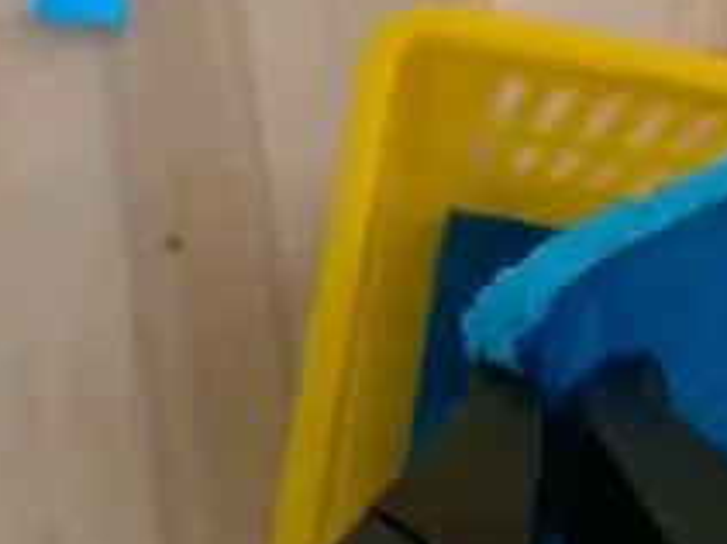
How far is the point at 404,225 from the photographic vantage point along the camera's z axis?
7.87 inches

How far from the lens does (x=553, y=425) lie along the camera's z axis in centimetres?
9.7

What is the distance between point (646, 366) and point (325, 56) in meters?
0.12

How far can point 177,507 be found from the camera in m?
0.20

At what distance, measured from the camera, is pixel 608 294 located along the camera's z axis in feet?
0.33

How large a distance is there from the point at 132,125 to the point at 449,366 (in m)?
0.07

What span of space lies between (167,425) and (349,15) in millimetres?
81

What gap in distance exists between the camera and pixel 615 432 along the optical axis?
87 mm

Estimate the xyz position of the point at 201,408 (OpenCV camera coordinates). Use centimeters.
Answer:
(-2.9, 2.4, 20.6)

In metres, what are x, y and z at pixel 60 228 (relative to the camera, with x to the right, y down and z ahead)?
(-0.054, -0.008, 0.205)

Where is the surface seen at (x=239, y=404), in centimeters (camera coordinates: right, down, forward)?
(-2.2, 2.4, 20.6)

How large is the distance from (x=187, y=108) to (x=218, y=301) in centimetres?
3.5

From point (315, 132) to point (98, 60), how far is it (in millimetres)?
41

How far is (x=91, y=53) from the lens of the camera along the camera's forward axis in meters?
0.21

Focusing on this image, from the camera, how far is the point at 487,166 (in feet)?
0.64

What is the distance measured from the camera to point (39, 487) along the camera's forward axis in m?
0.20

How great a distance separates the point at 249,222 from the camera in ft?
0.68
